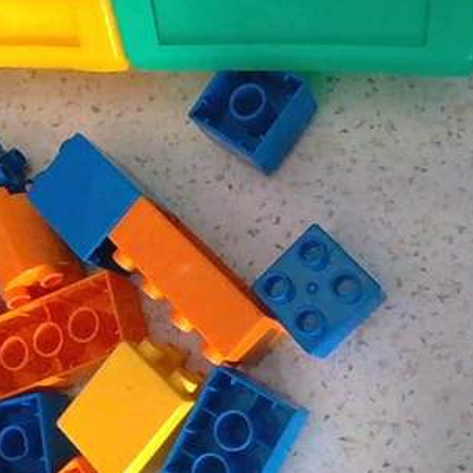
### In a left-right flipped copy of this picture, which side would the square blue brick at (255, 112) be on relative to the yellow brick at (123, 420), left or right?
Left.

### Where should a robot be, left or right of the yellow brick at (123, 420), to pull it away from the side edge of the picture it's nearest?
Right.

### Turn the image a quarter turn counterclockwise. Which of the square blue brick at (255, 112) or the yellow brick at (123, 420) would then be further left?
The square blue brick.

